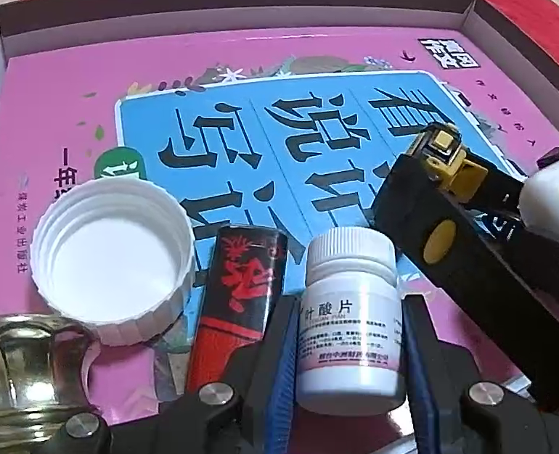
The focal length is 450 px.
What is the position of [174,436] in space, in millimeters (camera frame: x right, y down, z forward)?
(-19, 36, 70)

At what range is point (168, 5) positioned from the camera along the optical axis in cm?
20.6

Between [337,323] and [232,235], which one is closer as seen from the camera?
[337,323]

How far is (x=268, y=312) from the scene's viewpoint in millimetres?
122

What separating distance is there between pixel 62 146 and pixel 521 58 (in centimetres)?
25.8

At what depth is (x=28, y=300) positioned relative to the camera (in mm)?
122

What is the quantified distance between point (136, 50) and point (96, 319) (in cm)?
14.6

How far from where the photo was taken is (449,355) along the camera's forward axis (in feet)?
0.29

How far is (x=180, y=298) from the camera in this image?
0.12m

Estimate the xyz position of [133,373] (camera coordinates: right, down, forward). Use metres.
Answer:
(-0.042, 0.041, 0.116)

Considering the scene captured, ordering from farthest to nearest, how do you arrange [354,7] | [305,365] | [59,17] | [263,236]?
[354,7], [59,17], [263,236], [305,365]

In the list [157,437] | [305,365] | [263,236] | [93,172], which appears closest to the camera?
[157,437]

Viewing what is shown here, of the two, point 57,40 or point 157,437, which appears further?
point 57,40

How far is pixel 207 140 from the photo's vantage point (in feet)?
0.57

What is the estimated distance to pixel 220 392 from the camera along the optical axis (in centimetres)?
8.2

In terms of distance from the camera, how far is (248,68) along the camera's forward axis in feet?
0.68

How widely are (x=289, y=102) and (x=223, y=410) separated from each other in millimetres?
147

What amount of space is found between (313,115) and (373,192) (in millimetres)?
47

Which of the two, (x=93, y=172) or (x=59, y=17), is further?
(x=59, y=17)

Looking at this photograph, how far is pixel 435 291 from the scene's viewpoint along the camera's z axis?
145 mm

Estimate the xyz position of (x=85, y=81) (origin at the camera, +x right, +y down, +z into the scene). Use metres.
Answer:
(-0.092, -0.064, 0.185)

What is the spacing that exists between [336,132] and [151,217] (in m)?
0.09
